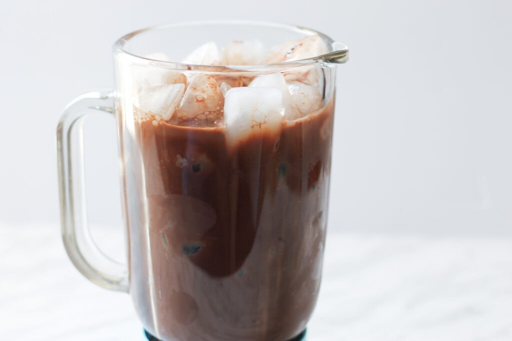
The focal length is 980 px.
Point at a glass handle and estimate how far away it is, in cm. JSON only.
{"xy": [77, 192], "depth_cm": 61.8}
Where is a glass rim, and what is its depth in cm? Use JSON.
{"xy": [325, 59], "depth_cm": 54.2}
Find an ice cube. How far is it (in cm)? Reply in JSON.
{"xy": [297, 50], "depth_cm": 57.9}
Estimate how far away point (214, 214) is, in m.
0.549
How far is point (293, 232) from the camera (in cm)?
57.0
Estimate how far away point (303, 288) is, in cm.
59.5
